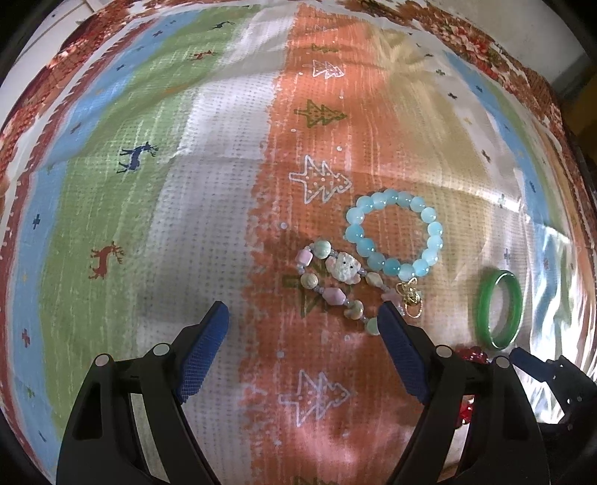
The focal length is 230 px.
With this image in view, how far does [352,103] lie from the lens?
17.6cm

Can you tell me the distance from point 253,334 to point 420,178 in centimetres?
16.5

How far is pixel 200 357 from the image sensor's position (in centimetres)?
7.7

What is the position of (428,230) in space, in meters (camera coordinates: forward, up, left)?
(0.148, 0.012, -0.091)

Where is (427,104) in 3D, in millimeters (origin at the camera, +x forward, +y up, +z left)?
(196, 162, -142)

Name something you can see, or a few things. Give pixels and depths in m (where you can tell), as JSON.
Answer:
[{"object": "gold charm", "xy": [412, 297], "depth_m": 0.135}, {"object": "green bangle", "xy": [500, 310]}, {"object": "colourful striped cloth", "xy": [187, 187], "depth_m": 0.133}, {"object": "light blue bead bracelet", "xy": [394, 234]}]

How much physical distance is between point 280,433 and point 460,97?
0.421 m

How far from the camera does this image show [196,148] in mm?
141

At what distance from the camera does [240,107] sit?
15.6 centimetres

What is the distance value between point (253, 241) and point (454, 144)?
0.215 metres

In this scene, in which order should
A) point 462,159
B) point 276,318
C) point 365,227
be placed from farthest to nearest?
point 462,159 > point 365,227 > point 276,318

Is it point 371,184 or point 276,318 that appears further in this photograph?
point 371,184

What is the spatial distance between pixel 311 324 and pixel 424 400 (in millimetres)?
77

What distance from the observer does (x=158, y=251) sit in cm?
11.9

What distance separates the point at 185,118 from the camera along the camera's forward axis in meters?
0.146

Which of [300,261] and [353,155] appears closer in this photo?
[300,261]

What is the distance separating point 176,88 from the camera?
0.155m

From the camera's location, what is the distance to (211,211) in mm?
132
